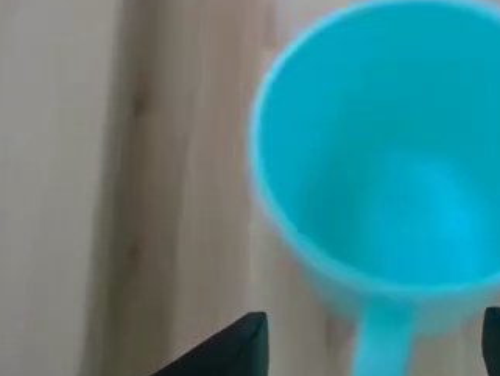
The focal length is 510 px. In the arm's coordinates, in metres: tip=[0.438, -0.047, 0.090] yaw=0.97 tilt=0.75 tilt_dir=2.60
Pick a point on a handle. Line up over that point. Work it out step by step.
Handle: pixel (379, 365)
Spot straight below the gripper: (372, 345)
Offset right in the picture ≈ 0.001 m
Offset up in the picture ≈ -0.005 m
Picture right, in the arm's axes = (cos(yaw), sin(yaw)) = (cos(0.97), sin(0.97)) = (0.565, 0.825)
Picture up, in the arm's axes = (-sin(yaw), cos(yaw)) = (-0.825, 0.565)
Move = offset right × picture right + offset up × picture up = 0.001 × (0.565, 0.825) + (-0.005) × (-0.825, 0.565) = (0.005, -0.002) m
New position = tip + move = (0.438, -0.047) + (0.005, -0.002) = (0.443, -0.049) m
Length of the move = √(0.005² + (-0.002)²) = 0.005 m
Lined up before moving (within 0.02 m)? 0.005 < 0.02, so yes
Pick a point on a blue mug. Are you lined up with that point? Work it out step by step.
Blue mug: pixel (424, 147)
Spot straight below the gripper: (372, 345)
Offset right in the picture ≈ 0.023 m
Offset up in the picture ≈ 0.084 m
Picture right, in the arm's axes = (cos(yaw), sin(yaw)) = (cos(0.97), sin(0.97)) = (0.565, 0.825)
Picture up, in the arm's axes = (-sin(yaw), cos(yaw)) = (-0.825, 0.565)
Move = offset right × picture right + offset up × picture up = 0.023 × (0.565, 0.825) + 0.084 × (-0.825, 0.565) = (-0.056, 0.066) m
New position = tip + move = (0.438, -0.047) + (-0.056, 0.066) = (0.382, 0.019) m
Length of the move = √((-0.056)² + 0.066²) = 0.087 m
Lined up (within 0.02 m)? 0.087 ≥ 0.02, so no
